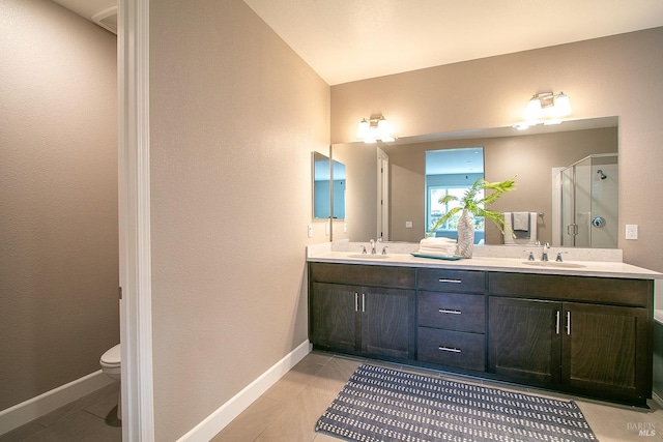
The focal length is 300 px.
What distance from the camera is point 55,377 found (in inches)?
76.5

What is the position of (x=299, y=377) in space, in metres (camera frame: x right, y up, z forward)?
(-0.24, -1.19, 2.28)

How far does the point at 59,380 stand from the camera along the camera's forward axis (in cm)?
196

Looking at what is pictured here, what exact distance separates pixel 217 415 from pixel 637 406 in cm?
256

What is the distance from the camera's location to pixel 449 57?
2.63m

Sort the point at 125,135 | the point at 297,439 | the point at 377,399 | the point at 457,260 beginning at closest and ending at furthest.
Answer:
the point at 125,135 → the point at 297,439 → the point at 377,399 → the point at 457,260

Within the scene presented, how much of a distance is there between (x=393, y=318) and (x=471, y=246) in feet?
3.01

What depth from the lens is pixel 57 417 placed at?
6.07 ft

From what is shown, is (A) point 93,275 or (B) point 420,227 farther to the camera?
(B) point 420,227

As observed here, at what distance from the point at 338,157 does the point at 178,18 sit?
1.88m

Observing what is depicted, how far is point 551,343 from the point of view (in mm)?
2008

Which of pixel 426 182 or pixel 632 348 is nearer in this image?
pixel 632 348

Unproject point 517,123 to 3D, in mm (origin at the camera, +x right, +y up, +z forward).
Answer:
(1597, 836, 2568)

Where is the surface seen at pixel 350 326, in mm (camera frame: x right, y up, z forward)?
(163, -900, 2547)

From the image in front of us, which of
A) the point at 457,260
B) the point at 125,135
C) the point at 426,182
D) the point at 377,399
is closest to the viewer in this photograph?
the point at 125,135

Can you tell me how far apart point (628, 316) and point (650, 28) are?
2.12 metres

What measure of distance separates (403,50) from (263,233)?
1903mm

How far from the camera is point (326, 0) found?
6.30ft

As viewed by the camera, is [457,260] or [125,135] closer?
[125,135]

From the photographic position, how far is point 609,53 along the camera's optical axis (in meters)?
2.31

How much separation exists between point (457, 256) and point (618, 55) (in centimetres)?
195

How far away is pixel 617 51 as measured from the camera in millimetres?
2291

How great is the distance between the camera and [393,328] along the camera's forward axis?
7.91ft
